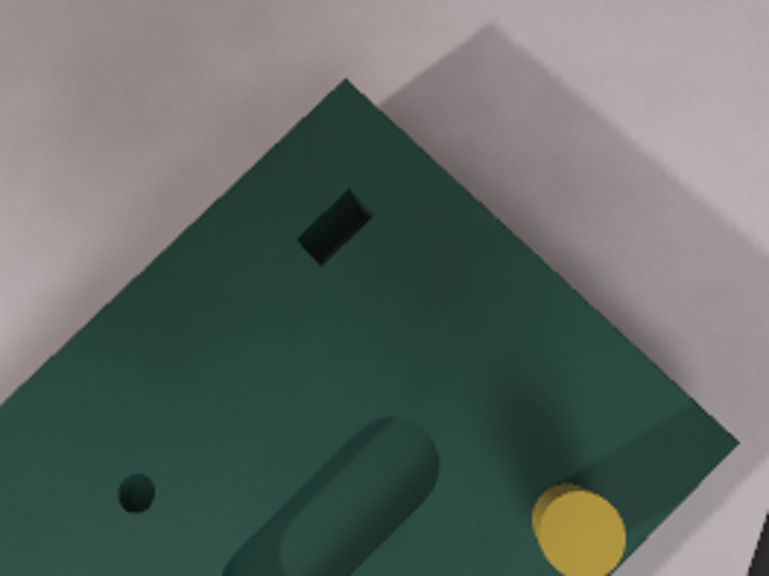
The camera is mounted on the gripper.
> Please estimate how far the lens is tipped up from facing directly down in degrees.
14°
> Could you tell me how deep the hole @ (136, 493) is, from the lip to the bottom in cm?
0.5 centimetres
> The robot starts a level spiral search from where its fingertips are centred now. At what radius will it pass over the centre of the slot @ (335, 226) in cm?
7.6 centimetres
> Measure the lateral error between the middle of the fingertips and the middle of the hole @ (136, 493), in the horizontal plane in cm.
5.7 centimetres
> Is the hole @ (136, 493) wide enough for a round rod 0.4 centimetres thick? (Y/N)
Y
